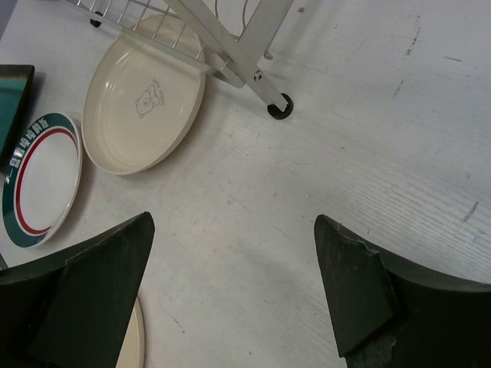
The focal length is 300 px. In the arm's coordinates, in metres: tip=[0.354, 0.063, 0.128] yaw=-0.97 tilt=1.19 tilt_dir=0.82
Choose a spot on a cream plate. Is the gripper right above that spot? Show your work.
Cream plate: at (142, 96)
Going straight down, the gripper lands at: (304, 239)
Error right in the picture ≈ -0.198 m
Error up in the picture ≈ 0.184 m
Picture right, in the arm's axes = (cos(yaw), sin(yaw)) = (cos(-0.97), sin(-0.97)) = (0.565, -0.825)
Picture up, in the arm's axes = (-sin(yaw), cos(yaw)) = (0.825, 0.565)
Move = error right × picture right + error up × picture up = -0.198 × (0.565, -0.825) + 0.184 × (0.825, 0.565) = (0.040, 0.267) m
New position = tip + move = (0.354, 0.063) + (0.040, 0.267) = (0.394, 0.330) m
Length of the move = √(0.040² + 0.267²) = 0.270 m
Lined up (within 0.02 m)? 0.270 ≥ 0.02, so no
